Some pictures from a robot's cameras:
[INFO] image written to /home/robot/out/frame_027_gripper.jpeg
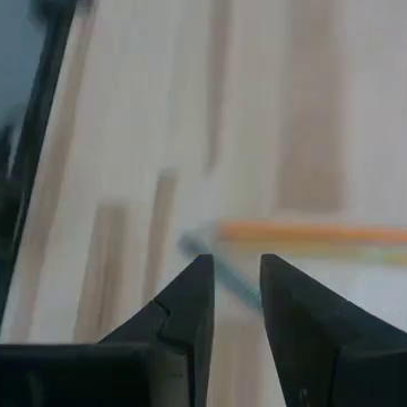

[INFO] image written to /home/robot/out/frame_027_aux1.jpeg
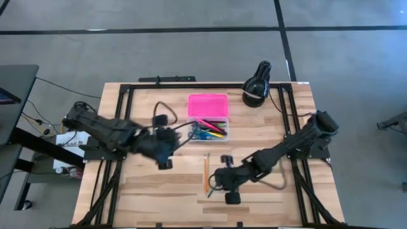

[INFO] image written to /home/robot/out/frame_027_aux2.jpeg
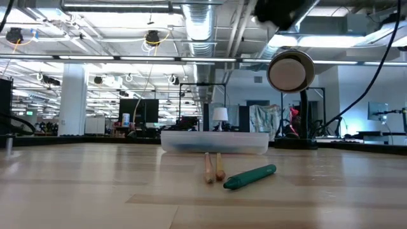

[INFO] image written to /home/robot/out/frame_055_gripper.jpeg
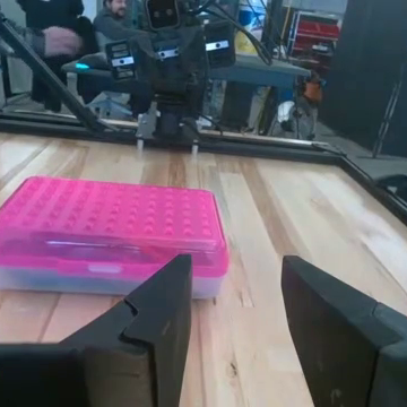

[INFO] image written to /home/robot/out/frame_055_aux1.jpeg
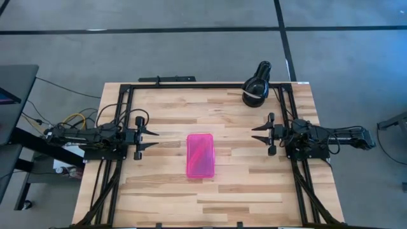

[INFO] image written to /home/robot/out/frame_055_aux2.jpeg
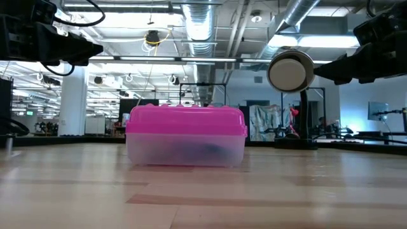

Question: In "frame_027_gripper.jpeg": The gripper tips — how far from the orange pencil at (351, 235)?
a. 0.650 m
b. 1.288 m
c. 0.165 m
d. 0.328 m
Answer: c. 0.165 m

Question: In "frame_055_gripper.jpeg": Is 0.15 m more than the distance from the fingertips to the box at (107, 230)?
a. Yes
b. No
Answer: b. No

